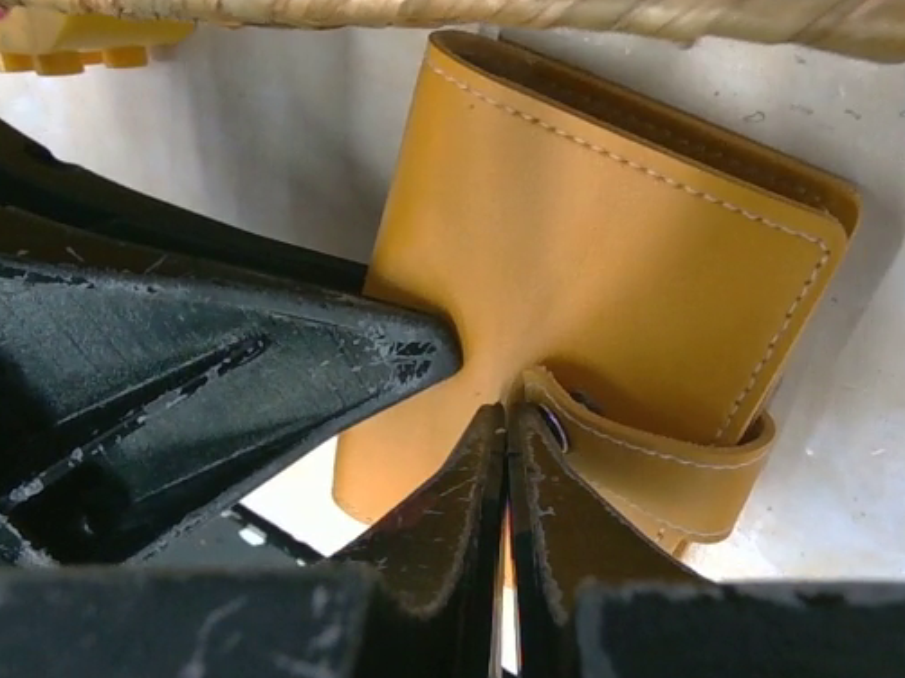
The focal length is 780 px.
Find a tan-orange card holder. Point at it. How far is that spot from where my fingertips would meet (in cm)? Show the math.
Where the fingertips would meet: at (511, 417), depth ≈ 14.9 cm
Tan-orange card holder: at (619, 242), depth ≈ 12.5 cm
Forward = object depth − fingertip depth = 12.5 − 14.9 = -2.4 cm
Right of the fingertips ≈ 1.8 cm
Down from the fingertips ≈ -3.1 cm
Distance = √(forward² + right² + down²) = √((-2.4)² + 1.8² + (-3.1)²) = 4.3 cm
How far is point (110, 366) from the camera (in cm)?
12.8
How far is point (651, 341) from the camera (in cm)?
12.9
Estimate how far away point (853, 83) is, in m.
0.113
